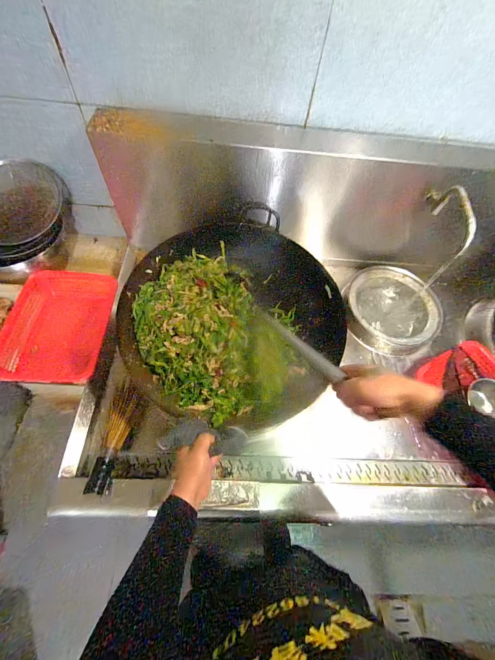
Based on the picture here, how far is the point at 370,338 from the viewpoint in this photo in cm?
89.7

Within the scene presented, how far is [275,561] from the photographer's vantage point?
2.004ft

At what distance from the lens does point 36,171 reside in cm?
87.0

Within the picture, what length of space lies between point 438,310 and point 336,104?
69.8 centimetres

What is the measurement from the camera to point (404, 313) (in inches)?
35.72

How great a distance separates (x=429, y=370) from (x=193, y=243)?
74.7cm

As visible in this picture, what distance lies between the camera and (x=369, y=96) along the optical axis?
0.739 meters

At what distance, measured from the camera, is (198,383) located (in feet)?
2.102

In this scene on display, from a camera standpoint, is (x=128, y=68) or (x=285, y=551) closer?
(x=285, y=551)

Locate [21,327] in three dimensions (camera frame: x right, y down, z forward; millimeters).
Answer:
(-673, -8, 831)

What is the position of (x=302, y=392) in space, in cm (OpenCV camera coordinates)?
(13.7, 15.7, 69.6)

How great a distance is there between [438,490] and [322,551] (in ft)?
1.046

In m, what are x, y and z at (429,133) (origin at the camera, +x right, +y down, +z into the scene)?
(0.517, -0.557, 0.791)

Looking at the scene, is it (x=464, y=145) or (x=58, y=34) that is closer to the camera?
(x=58, y=34)

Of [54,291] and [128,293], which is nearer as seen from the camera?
[128,293]

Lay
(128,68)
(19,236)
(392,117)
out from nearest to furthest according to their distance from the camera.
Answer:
(128,68), (392,117), (19,236)

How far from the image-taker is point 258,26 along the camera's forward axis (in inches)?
24.97

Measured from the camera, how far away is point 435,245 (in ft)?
3.416

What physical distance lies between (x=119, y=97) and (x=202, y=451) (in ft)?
2.924

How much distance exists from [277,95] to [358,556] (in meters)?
1.135

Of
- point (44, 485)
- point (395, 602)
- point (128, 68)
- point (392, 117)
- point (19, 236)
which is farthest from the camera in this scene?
point (44, 485)

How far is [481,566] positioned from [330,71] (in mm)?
1128

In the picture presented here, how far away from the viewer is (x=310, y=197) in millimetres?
1265
